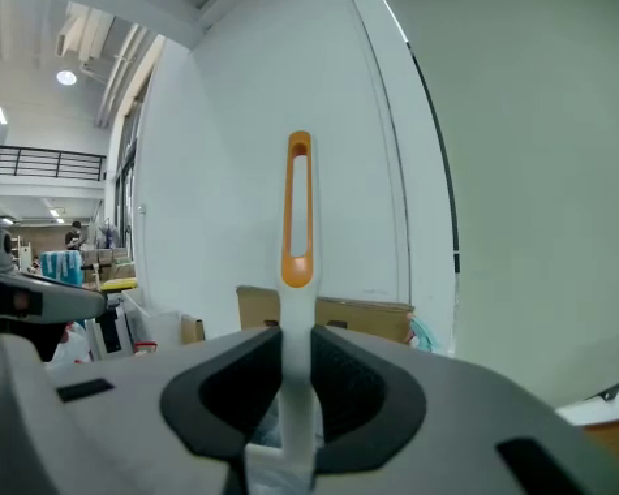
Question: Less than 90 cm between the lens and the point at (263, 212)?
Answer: Yes.

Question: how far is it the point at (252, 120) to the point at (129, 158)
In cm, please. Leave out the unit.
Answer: 368

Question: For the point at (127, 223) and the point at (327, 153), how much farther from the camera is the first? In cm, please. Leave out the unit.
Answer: 224

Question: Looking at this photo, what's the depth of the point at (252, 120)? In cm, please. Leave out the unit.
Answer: 65

